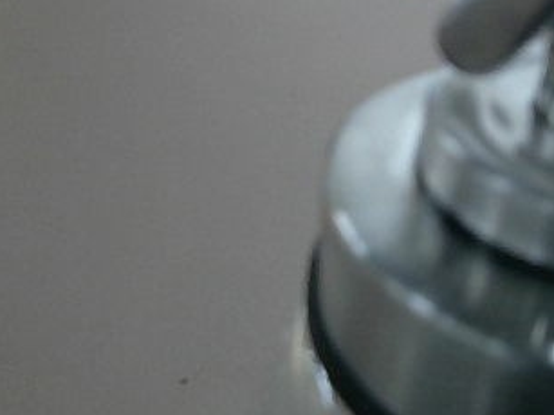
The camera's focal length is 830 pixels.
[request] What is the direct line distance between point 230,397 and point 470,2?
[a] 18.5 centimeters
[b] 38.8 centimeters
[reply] [a]
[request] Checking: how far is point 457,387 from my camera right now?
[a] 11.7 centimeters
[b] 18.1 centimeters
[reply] [a]
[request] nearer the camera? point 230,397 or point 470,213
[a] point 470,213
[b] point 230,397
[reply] [a]
